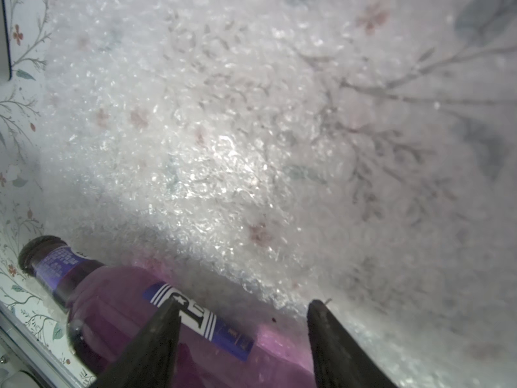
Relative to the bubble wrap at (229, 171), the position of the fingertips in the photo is lower.
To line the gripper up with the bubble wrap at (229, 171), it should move 0.9 centimeters left and 4.2 centimeters up.
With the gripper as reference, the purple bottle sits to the left.
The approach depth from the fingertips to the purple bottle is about 1.9 centimeters.
